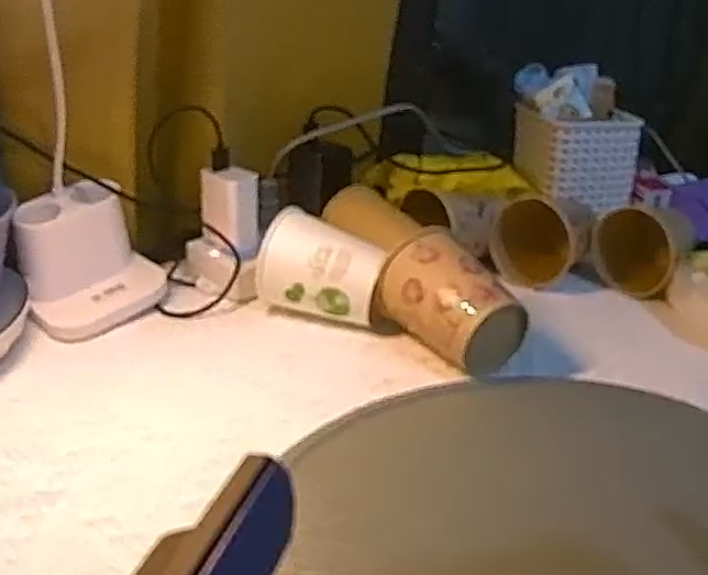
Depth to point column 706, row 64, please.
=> Approx. 92.5 cm.
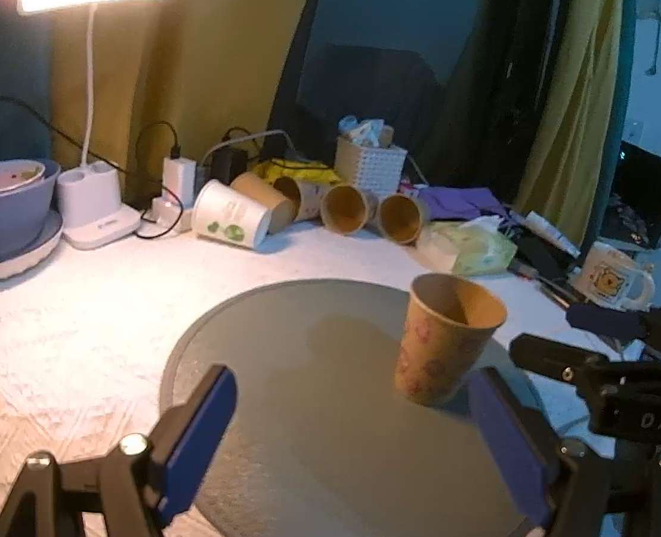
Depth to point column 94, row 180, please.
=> Approx. 38.6 cm.
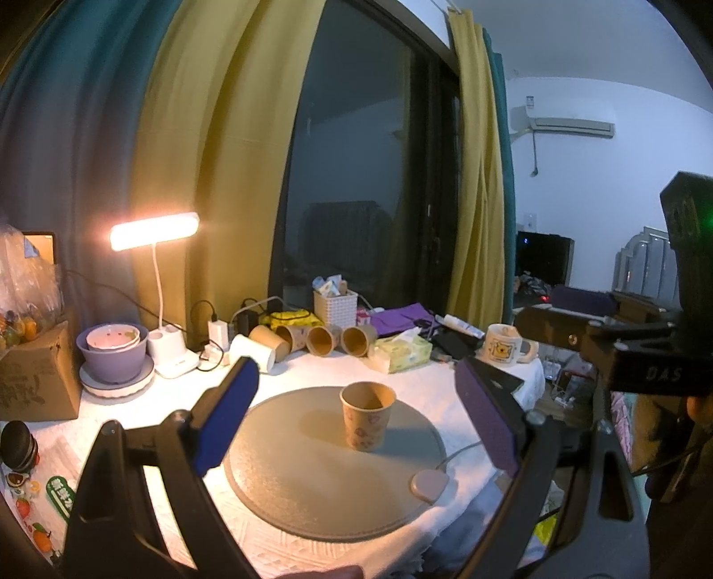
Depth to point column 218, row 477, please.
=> Approx. 25.8 cm.
